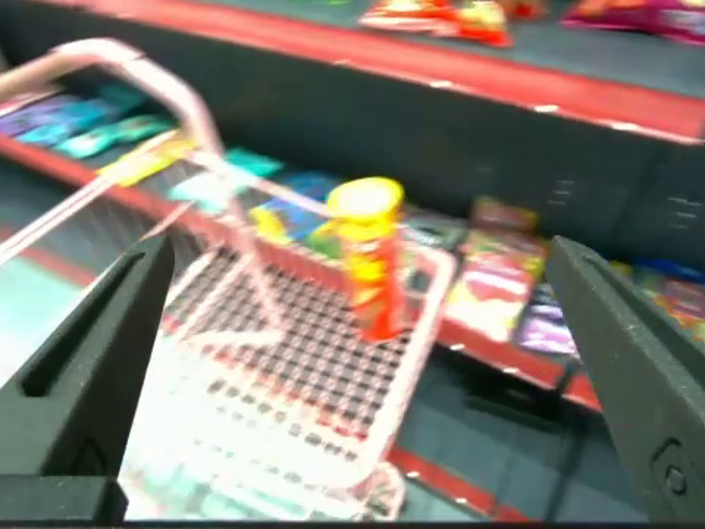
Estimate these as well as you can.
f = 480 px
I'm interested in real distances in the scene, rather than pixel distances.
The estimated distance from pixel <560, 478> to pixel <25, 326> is 151.1 cm.
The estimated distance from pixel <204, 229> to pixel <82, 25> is 73.4 cm.
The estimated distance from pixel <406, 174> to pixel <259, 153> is 38.8 cm.
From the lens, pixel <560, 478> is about 101.5 cm away.
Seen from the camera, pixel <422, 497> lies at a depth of 106.2 cm.
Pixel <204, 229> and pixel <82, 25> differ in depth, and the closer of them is pixel <204, 229>.
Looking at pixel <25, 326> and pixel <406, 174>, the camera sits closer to pixel <406, 174>.
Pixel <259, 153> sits 117.9 cm from the camera.
